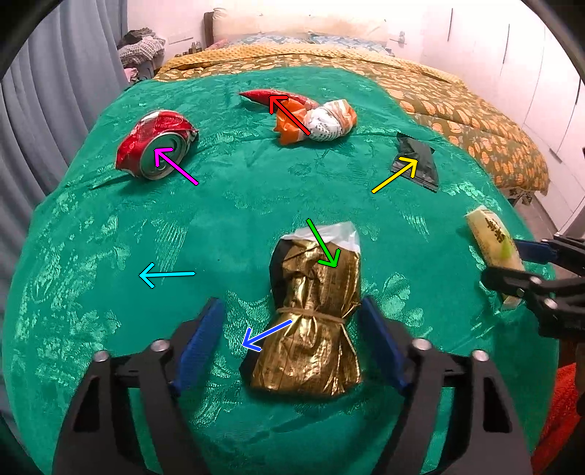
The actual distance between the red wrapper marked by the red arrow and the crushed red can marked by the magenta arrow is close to 18.7 centimeters.
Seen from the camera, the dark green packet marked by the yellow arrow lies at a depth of 19.9 centimeters.
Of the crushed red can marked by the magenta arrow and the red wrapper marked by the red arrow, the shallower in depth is the crushed red can.
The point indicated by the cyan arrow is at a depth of 12.9 centimeters.
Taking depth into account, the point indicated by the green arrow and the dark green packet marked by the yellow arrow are 17.7 centimeters apart.
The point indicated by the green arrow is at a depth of 10.2 centimeters.
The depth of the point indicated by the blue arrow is 10.7 centimeters.
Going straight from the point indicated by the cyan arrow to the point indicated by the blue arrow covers 8.8 centimeters.
